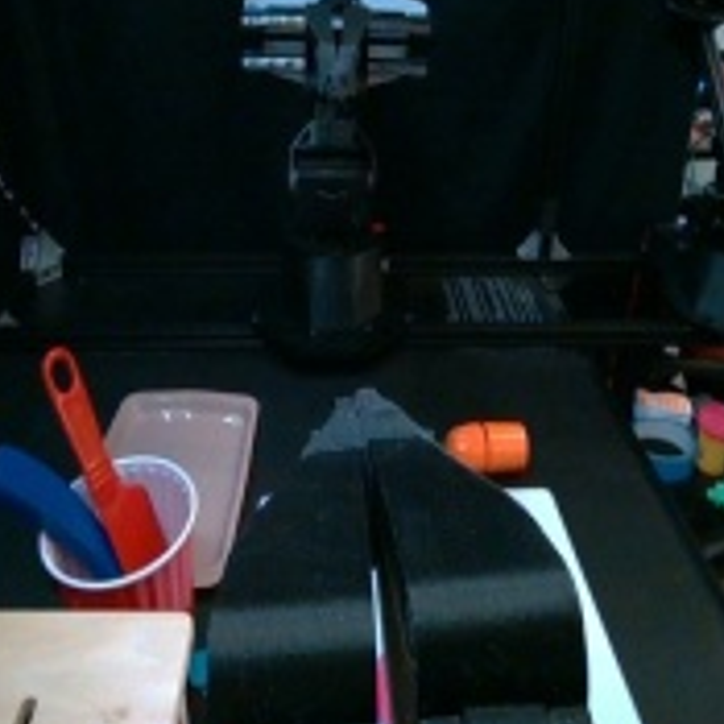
Question: is the camera less than 7.3 inches away from the spot at (246, 593)
(yes/no)
Answer: yes

Question: What distance separates the spot at (229, 39) from the camera? No need to be exact.
Answer: ~33 inches

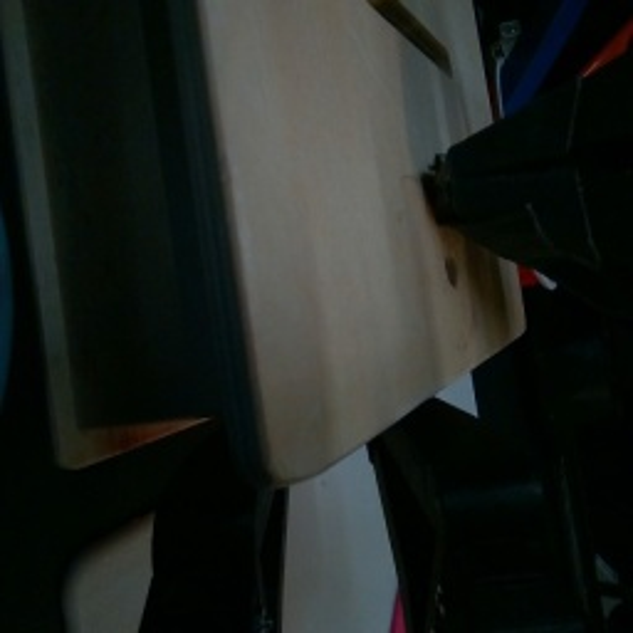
Question: is the camera less than 1.5 inches away from the spot at (520, 609)
(yes/no)
Answer: no

Question: What distance separates the spot at (542, 364) from the camera? No need to be exact.
Answer: ~19 inches

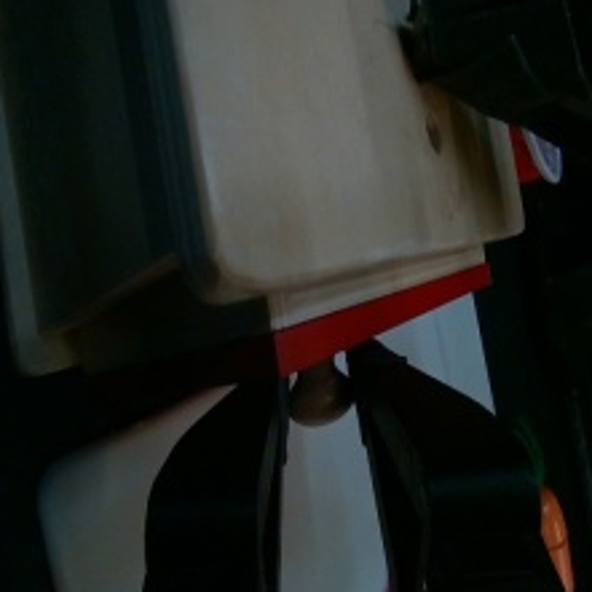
Question: is the camera less than 16 inches away from the spot at (312, 437)
(yes/no)
Answer: yes

Question: What distance separates the spot at (330, 84) from the camera? No need to be exact.
Answer: ~4 inches

